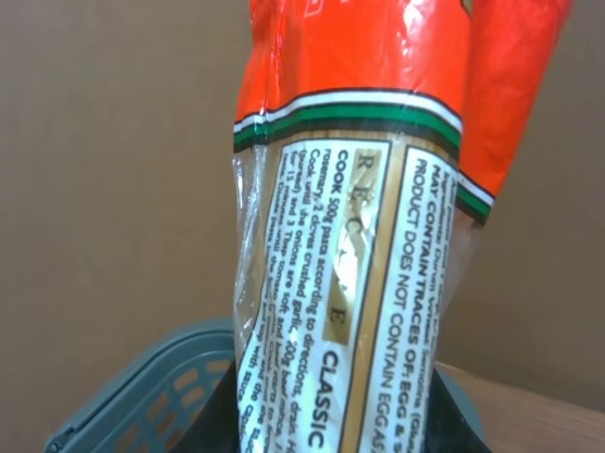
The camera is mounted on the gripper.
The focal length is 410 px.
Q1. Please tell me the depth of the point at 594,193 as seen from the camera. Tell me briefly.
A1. Approximately 45.8 centimeters.

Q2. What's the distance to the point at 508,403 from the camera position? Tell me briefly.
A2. Approximately 58.8 centimeters.

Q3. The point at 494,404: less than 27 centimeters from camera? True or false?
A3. False

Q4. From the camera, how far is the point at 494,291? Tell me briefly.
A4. It's roughly 59.2 centimeters from the lens.

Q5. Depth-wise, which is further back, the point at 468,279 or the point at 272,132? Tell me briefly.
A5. The point at 468,279 is further away.

